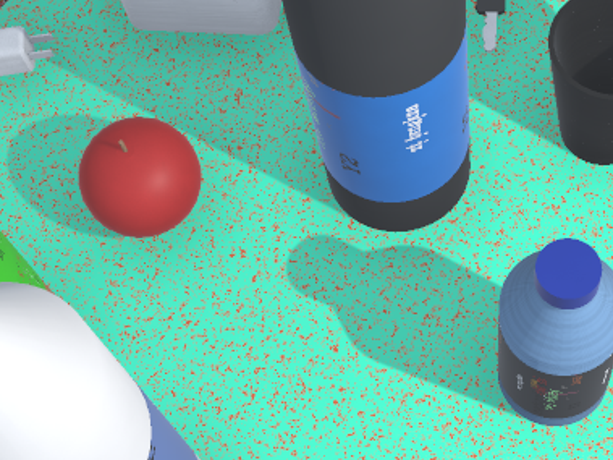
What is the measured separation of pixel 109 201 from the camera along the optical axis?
2.317 ft

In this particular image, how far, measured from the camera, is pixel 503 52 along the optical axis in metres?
0.777

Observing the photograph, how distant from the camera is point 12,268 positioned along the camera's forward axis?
0.643 m

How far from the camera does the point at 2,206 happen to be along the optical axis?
77.8cm

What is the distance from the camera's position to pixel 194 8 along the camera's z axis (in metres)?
0.790

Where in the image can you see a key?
(490, 12)

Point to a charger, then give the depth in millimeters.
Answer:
(7, 51), 796 millimeters

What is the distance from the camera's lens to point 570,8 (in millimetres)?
676
